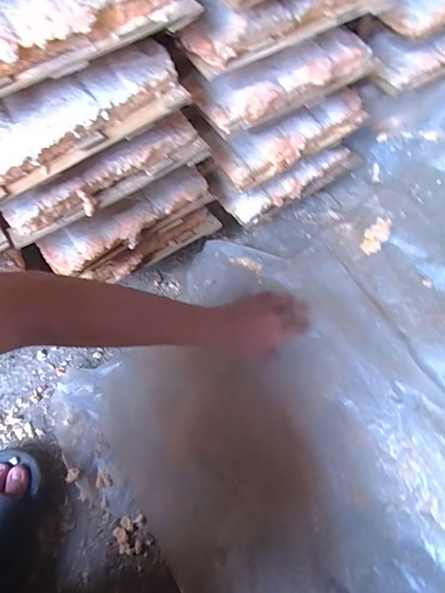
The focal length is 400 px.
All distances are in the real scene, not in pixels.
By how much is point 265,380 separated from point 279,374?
20 mm

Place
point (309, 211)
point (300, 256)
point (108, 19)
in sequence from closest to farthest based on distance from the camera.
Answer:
point (108, 19), point (300, 256), point (309, 211)

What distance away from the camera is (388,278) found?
57.0 cm

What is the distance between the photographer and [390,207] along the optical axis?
588 millimetres

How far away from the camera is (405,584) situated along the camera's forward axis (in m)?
0.443

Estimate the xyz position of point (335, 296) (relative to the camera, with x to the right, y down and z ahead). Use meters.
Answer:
(0.159, 0.000, 0.562)

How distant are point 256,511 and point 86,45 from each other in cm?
49.4

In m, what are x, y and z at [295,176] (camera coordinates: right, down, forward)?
(0.109, -0.178, 0.595)

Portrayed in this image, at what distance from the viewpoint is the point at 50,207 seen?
1.297 feet

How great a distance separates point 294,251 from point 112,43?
365 mm

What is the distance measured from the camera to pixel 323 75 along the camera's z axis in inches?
17.79

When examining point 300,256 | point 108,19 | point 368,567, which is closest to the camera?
point 108,19

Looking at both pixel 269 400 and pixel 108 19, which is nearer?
pixel 108 19

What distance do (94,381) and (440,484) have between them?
0.457 m

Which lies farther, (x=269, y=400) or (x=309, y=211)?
(x=309, y=211)

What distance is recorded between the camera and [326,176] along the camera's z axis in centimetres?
62.8

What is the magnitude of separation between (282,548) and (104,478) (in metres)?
0.239

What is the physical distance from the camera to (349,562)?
1.504 feet

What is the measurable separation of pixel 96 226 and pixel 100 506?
35.6 cm

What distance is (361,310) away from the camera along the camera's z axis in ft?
1.816

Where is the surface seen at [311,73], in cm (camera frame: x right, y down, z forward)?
(10.0, -25.3, 45.3)

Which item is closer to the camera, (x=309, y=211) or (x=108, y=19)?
(x=108, y=19)

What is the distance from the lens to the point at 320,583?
0.451 m
